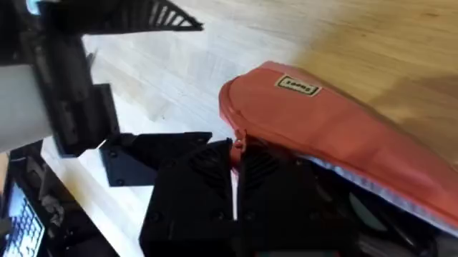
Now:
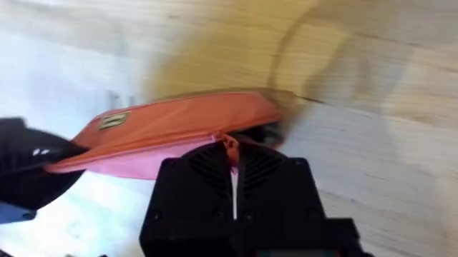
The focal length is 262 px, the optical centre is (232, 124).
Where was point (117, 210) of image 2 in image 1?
hidden
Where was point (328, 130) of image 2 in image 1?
out of view
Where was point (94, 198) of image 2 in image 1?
hidden
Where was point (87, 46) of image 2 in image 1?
[290, 33]
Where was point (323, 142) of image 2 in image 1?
out of view
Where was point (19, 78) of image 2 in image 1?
[189, 54]
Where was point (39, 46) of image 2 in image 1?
[227, 25]
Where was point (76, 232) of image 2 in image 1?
hidden
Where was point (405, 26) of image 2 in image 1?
out of view
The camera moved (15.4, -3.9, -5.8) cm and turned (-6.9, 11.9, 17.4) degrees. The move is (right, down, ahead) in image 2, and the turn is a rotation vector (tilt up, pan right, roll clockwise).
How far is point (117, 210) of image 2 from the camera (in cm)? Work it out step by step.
Match in image 1: hidden, so can't triangulate
Depth by eye ≈ 40.0 cm
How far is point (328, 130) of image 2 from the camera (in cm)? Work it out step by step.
Match in image 1: out of view, so can't triangulate
Depth by eye ≈ 26.3 cm
